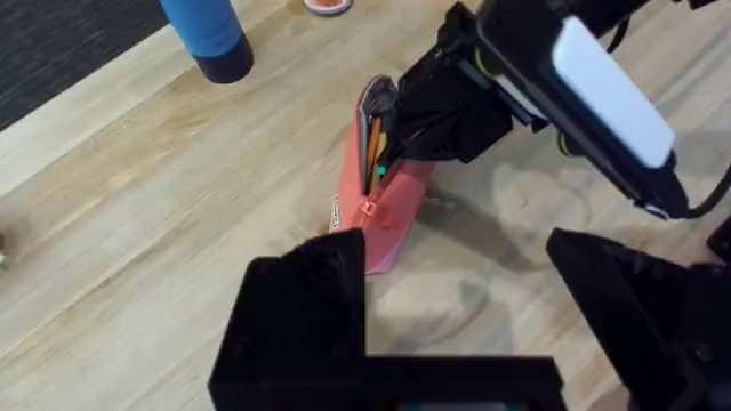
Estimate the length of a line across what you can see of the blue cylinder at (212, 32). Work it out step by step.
Physical span ≈ 7.0 cm
Opposite edges: (186, 46), (238, 20)
Apparent span = √((238 − 186)² + (46 − 20)²) = 58 px
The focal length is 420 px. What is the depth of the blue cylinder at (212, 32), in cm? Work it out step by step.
Distance = focal length × physical span / apparent span = 420 × 7.0 / 58 = 50.7 cm
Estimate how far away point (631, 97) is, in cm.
18.3
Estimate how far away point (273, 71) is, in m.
0.575
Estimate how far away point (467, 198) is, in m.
0.512
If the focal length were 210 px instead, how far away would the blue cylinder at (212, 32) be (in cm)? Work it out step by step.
Distance = focal length × physical span / apparent span = 210 × 7.0 / 58 = 25.3 cm
